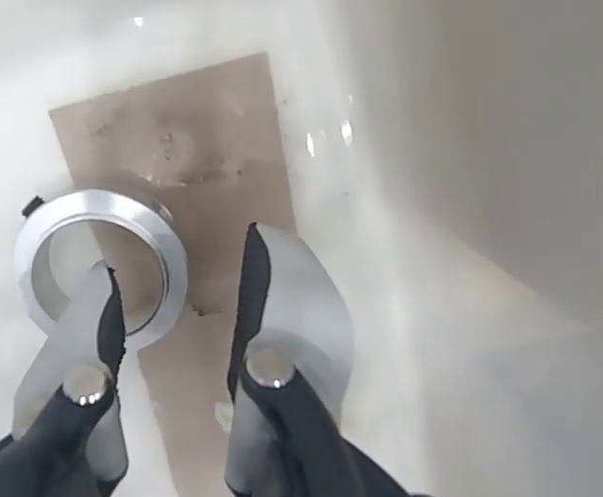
The surface at (465, 394) or the surface at (359, 110), farther from camera? The surface at (465, 394).
Estimate how far from the lens the surface at (139, 263) is. Round it. 13 centimeters.
Roughly how far is the surface at (396, 140) from the surface at (154, 461) in the actual scene? Round it. 13 centimeters.
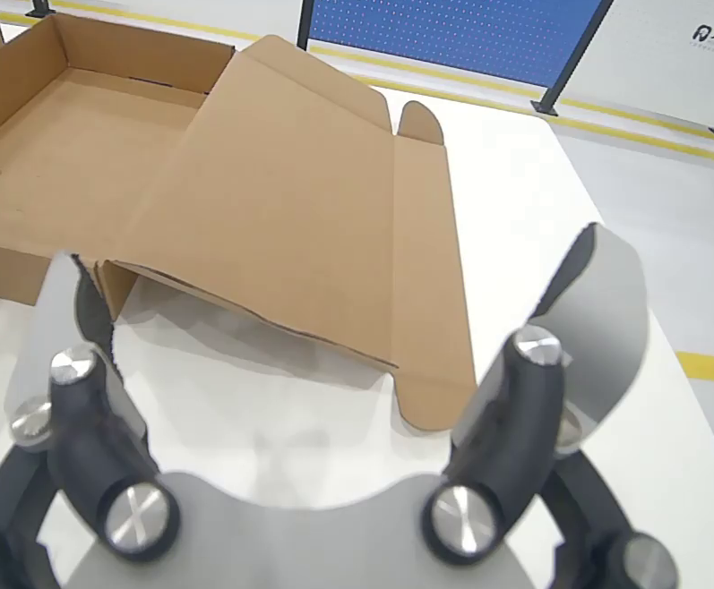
The surface at (219, 159) or the worktop @ (508, 223), farther from camera? The worktop @ (508, 223).
Estimate how far from the lens the surface at (172, 319) is. Round it. 30 centimeters.
Roughly how far is the worktop @ (508, 223) from the surface at (657, 192) in the actual scene? Round it. 208 centimeters.
